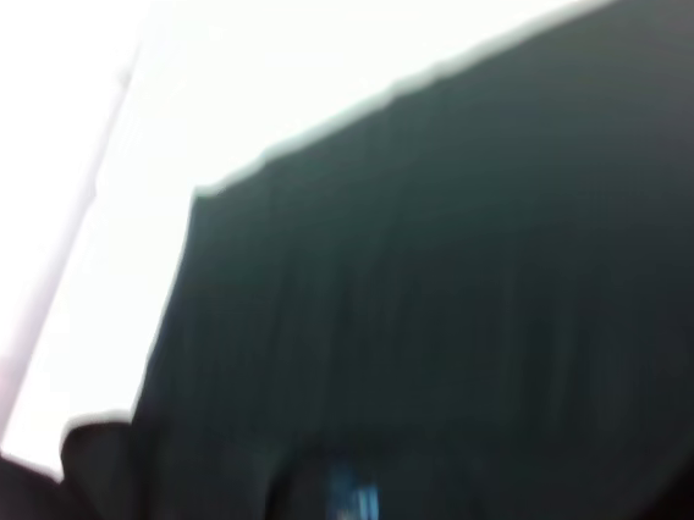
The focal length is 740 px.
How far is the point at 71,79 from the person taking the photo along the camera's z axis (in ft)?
3.087

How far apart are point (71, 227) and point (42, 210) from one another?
0.128ft

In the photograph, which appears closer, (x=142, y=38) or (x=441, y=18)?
(x=441, y=18)

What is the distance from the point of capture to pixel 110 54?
985mm

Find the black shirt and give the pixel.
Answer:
[477,304]

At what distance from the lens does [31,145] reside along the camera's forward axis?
35.18 inches

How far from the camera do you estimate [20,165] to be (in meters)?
0.883

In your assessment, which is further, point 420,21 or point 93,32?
point 93,32

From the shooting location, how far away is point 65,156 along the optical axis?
92.3 cm

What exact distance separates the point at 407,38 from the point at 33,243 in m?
0.574

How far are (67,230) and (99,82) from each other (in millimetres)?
206

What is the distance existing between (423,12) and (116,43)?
616 mm

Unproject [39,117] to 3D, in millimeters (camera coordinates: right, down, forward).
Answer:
(-372, -172, 905)

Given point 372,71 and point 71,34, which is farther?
point 71,34

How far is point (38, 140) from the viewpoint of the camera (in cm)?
90.1

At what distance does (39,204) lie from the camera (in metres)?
0.893

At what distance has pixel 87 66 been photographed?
3.144 ft

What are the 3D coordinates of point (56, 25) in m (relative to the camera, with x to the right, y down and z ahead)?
(-0.361, -0.293, 0.932)
